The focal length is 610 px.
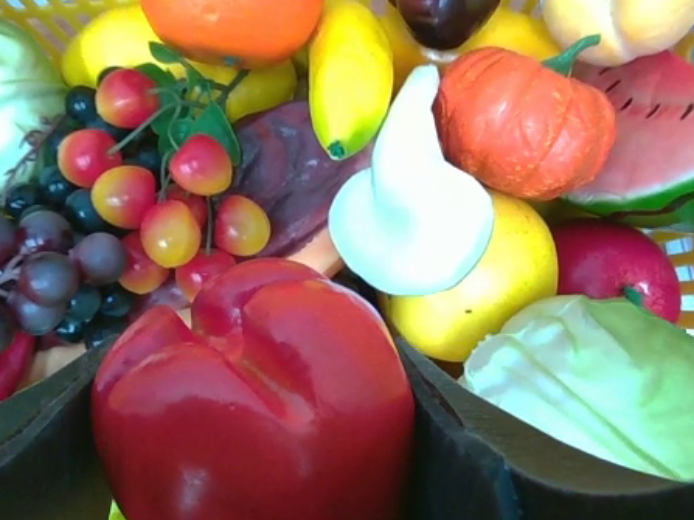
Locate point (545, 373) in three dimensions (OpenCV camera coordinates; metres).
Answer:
(0.064, 0.037, 0.204)

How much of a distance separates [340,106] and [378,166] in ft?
0.088

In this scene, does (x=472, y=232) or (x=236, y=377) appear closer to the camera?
(x=236, y=377)

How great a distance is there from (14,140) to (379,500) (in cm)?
23.3

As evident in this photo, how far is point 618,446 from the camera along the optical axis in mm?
192

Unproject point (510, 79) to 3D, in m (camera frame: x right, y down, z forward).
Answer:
(0.063, -0.070, 0.245)

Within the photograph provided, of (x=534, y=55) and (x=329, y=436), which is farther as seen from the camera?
(x=534, y=55)

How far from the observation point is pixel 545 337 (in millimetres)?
214

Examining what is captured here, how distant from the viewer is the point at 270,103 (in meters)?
0.302

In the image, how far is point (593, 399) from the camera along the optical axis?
0.195 meters

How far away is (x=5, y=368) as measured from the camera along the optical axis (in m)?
0.238

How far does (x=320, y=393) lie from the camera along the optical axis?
96 mm

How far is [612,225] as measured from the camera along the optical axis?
29.9 centimetres

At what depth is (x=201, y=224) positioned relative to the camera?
9.57 inches

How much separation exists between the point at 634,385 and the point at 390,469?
12.3cm

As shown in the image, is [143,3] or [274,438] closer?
[274,438]

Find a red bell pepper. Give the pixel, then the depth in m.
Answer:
[258, 449], 0.092 m

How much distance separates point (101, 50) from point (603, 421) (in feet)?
0.888
